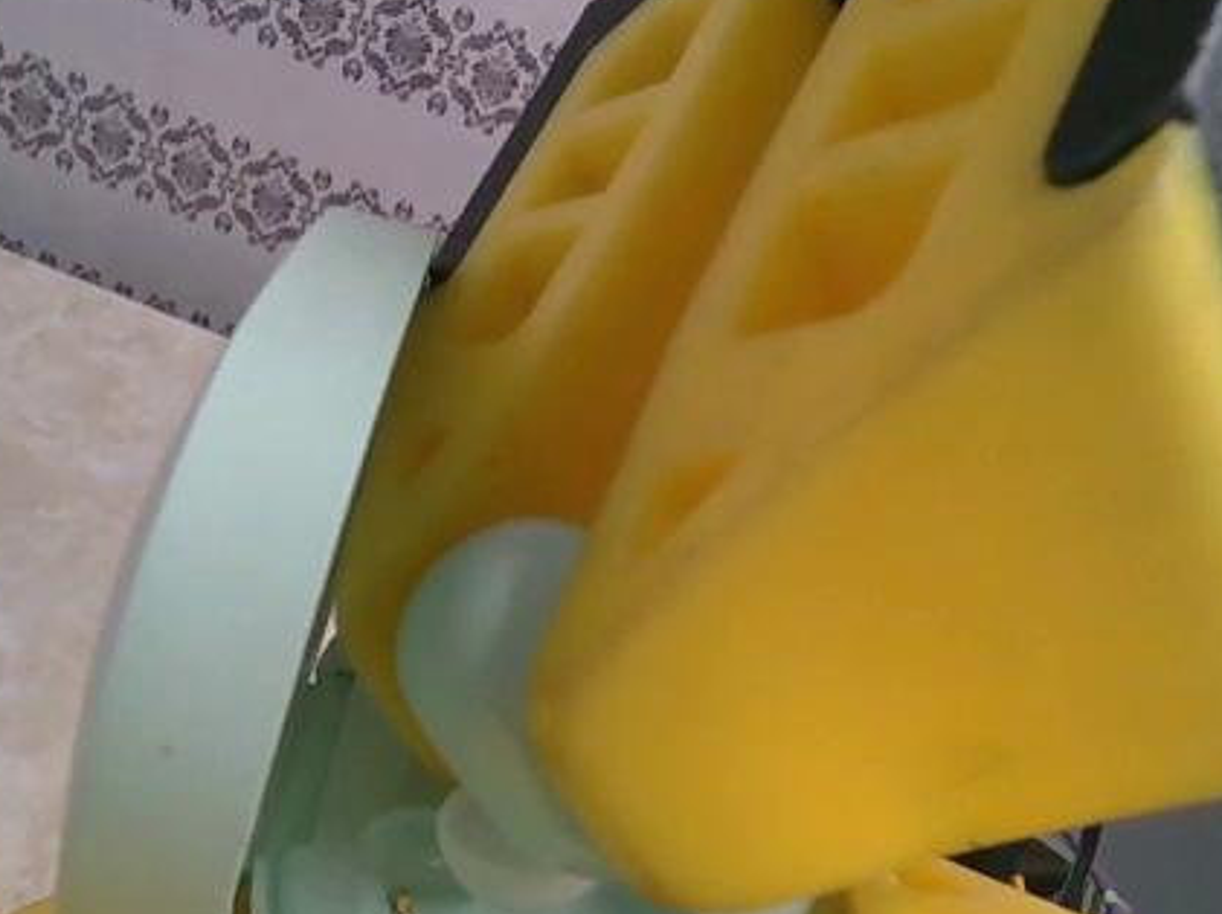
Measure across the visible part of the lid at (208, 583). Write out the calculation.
Physical size: about 1.1 cm
Edge pixels: (126, 559), (324, 617)
Size in the image = sqrt((324 - 126)^2 + (617 - 559)^2) = 206 px
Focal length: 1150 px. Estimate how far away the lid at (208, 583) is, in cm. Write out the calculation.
Distance from the camera = focal length * physical size / size in the image = 1150 * 1.1 / 206 = 6.1 cm
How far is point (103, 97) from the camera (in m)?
0.771
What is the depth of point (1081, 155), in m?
0.048
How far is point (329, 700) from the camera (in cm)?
8.0
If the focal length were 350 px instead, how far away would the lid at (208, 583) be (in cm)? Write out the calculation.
Distance from the camera = focal length * physical size / size in the image = 350 * 1.1 / 206 = 1.9 cm
